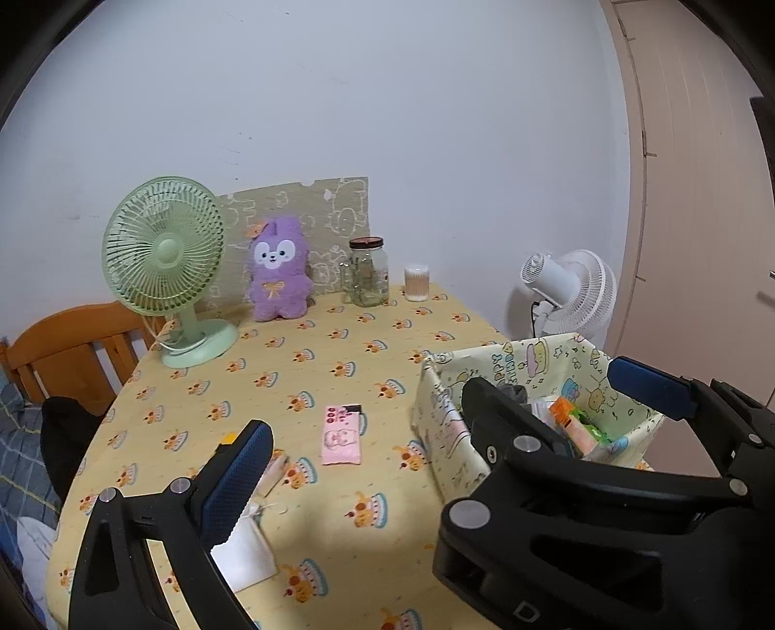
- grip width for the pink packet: 0.039 meters
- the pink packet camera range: 0.302 meters
